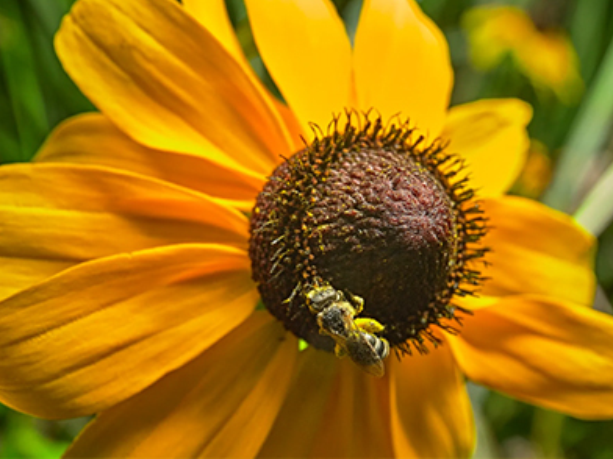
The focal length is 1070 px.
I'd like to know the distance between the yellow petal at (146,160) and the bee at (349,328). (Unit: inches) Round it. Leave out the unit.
1

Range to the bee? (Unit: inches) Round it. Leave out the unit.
3

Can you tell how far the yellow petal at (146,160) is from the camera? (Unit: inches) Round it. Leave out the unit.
4

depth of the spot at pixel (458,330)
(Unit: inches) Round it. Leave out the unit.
3

